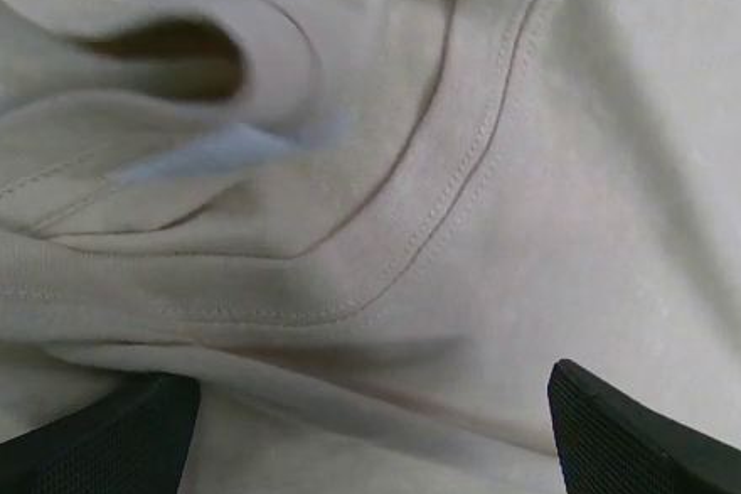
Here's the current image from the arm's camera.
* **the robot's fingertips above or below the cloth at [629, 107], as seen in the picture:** Below.
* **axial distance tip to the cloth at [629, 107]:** 2.5in.
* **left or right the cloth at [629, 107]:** Right.
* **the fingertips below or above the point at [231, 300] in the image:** Below.
